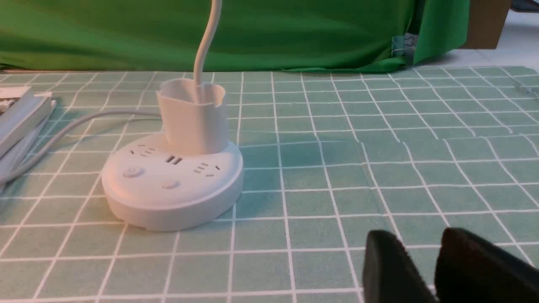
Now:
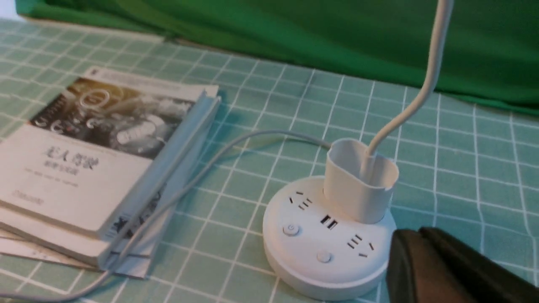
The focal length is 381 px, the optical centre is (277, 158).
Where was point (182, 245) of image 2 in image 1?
[7, 224]
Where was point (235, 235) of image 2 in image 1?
[74, 202]
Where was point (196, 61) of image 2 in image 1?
[28, 81]
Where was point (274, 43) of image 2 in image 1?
[110, 52]
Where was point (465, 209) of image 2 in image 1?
[304, 137]
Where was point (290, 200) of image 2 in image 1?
[131, 152]
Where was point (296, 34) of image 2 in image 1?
[131, 39]
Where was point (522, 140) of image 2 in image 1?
[343, 89]
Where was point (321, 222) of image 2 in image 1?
[165, 161]
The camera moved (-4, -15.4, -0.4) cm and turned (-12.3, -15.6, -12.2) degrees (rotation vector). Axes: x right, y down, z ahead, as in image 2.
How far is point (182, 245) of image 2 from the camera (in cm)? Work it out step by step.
Match in image 1: (7, 224)
Lens distortion: small
Corrected for the turn = (7, 224) rotated by (12.3, 15.6, 12.2) degrees = (141, 98)
Shift in y = 98 - 245 = -147 px
Pixels from centre = 98 - 158 = -60 px
Depth = (focal length * move down - pixels from centre * move ahead) / shift = (381 * (-15.4) - (-60) * (-0.4)) / (-147) = (-5867.4 - 24) / (-147) = -5891.4 / (-147) = 40.1 cm
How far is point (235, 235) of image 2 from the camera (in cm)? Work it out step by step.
Match in image 1: (74, 202)
Lens distortion: small
Corrected for the turn = (74, 202) rotated by (12.3, 15.6, 12.2) degrees = (196, 90)
Shift in y = 90 - 235 = -145 px
Pixels from centre = 90 - 158 = -68 px
Depth = (focal length * move down - pixels from centre * move ahead) / shift = (381 * (-15.4) - (-68) * (-0.4)) / (-145) = (-5867.4 - 27.2) / (-145) = -5894.6 / (-145) = 40.7 cm
